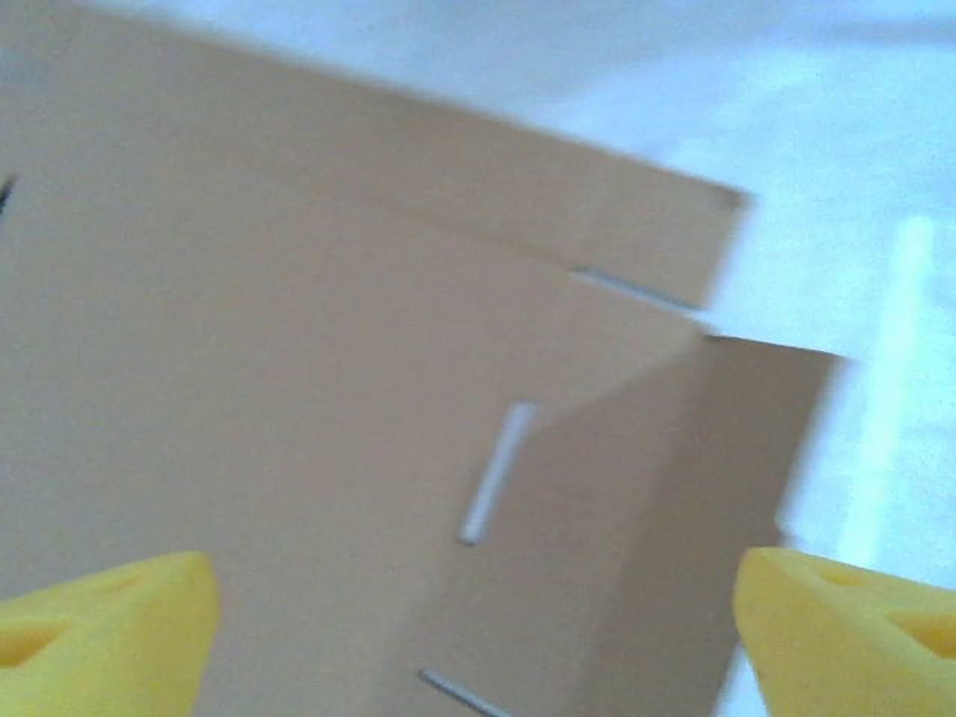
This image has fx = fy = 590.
Relative to the jaws, the side-to-side position of the cardboard at pixel column 290, row 284 is 3.0 inches to the left.
In camera coordinates, the cardboard at pixel column 290, row 284 has a depth of 9.7 inches.
